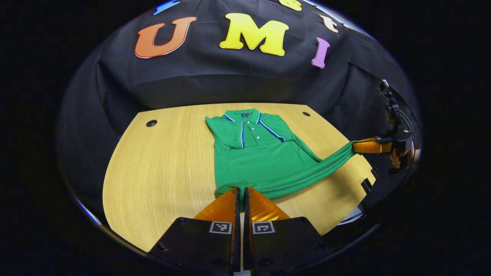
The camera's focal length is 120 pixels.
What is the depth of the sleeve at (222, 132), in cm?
41.0
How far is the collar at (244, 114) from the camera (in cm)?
52.8
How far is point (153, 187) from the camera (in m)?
0.215
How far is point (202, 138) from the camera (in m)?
0.386
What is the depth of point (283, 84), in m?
0.619
